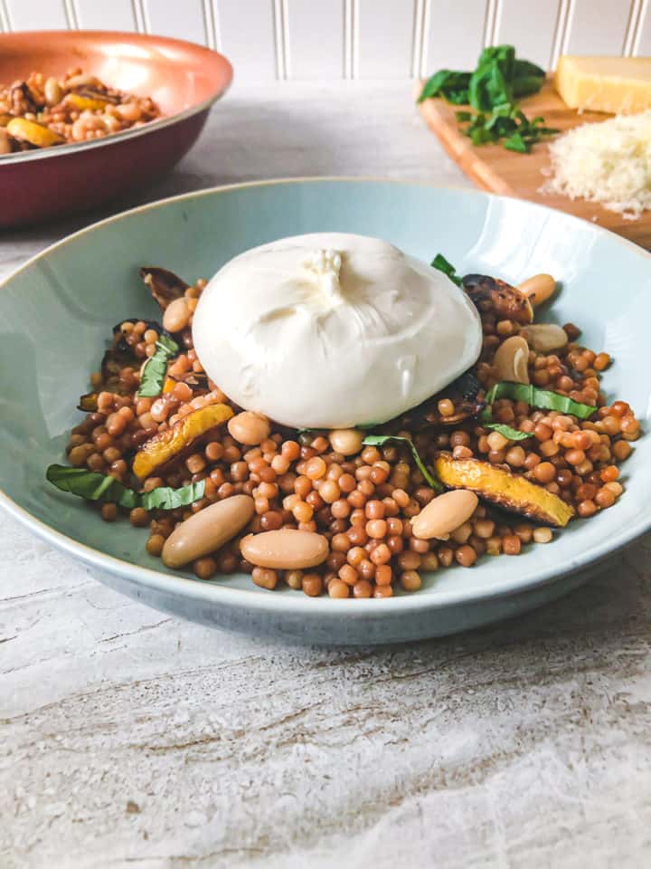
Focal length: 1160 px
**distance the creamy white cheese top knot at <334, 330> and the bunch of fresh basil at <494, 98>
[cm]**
26.5

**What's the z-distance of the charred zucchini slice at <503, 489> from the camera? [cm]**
28.1

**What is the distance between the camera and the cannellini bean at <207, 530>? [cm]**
27.6

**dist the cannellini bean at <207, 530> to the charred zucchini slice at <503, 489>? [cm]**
7.2

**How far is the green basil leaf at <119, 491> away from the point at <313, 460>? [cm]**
5.0

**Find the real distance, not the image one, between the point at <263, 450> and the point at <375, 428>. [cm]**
3.0

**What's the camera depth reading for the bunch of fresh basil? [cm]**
51.8

